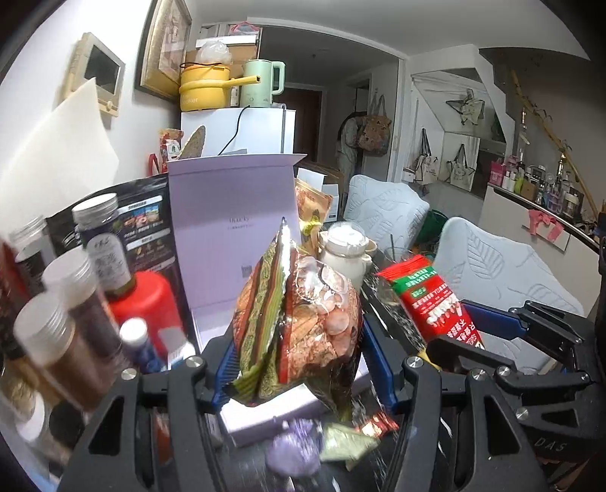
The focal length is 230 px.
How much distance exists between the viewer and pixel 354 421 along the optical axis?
0.256 meters

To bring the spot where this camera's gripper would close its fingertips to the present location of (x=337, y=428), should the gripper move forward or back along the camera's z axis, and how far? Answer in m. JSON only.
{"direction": "forward", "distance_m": 0.103}

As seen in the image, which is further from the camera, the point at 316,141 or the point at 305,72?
the point at 316,141

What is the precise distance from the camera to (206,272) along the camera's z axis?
0.357m

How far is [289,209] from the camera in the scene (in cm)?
41.6

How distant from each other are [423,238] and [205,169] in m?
2.131

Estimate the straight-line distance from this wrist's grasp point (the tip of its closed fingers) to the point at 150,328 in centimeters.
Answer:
20.2

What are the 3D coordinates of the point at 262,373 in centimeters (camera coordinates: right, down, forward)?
(-1.4, 4.1, 7.3)

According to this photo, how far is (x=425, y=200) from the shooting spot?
2040mm

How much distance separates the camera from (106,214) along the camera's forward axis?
0.582 ft

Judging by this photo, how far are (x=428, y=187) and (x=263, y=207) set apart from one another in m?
2.136

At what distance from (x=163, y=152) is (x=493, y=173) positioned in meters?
2.000

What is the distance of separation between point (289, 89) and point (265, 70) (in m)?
2.995

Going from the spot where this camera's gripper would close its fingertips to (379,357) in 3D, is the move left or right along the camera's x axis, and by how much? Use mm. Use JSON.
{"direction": "right", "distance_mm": 31}

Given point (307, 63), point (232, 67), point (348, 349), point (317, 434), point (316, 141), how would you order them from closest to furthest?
1. point (348, 349)
2. point (317, 434)
3. point (232, 67)
4. point (307, 63)
5. point (316, 141)

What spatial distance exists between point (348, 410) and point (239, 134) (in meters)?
1.018

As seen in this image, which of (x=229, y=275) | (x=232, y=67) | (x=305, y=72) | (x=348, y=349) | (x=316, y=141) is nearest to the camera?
(x=348, y=349)

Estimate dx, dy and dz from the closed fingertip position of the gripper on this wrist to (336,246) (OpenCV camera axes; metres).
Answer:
(0.064, -0.052, 0.291)

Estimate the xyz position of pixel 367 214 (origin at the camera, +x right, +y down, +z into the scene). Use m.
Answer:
(0.254, -0.160, 0.864)

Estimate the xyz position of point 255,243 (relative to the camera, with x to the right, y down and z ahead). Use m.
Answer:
(-0.078, -0.022, 0.392)

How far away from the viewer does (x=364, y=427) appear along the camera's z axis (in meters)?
0.241

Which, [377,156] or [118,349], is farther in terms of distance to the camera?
[377,156]

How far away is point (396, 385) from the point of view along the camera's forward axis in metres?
0.067

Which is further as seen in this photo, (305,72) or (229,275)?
(305,72)

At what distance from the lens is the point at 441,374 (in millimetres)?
68

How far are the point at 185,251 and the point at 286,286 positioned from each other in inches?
12.05

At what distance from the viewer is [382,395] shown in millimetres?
72
